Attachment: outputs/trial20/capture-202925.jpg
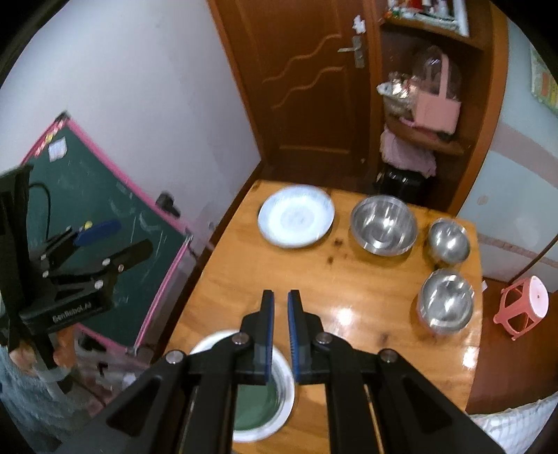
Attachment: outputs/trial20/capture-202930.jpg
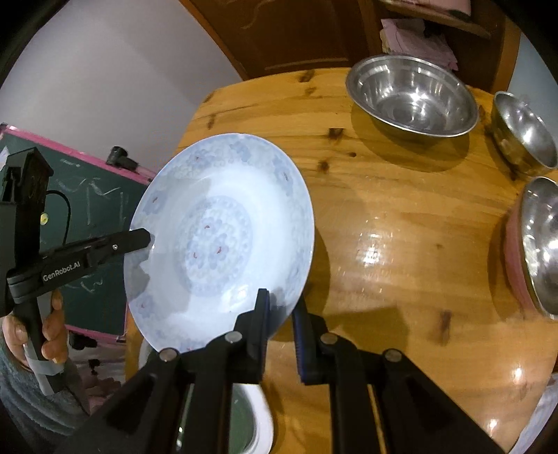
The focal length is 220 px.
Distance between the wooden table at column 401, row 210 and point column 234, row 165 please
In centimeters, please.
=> 15.5
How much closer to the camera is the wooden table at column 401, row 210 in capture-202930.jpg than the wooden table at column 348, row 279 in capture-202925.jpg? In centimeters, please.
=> 23.5
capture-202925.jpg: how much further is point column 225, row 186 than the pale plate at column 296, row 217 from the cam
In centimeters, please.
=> 85.7
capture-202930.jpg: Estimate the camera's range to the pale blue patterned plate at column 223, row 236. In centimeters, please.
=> 15.8
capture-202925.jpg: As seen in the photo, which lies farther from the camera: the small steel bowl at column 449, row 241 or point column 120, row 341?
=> point column 120, row 341
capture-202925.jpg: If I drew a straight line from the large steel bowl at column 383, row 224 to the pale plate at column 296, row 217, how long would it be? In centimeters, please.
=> 21.4
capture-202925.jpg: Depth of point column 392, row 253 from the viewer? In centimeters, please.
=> 36.9
